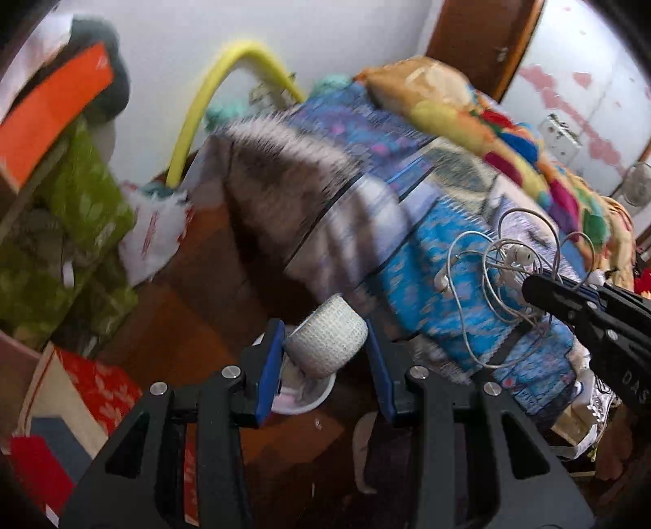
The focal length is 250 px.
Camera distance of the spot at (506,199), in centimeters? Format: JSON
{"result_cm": 43.8}
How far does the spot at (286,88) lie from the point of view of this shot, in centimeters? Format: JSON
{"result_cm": 105.9}
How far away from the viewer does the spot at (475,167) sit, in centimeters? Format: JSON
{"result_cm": 48.8}
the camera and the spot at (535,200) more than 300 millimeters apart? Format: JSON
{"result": true}
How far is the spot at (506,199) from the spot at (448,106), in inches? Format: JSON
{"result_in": 13.3}
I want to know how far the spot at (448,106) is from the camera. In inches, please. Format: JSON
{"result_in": 21.9}
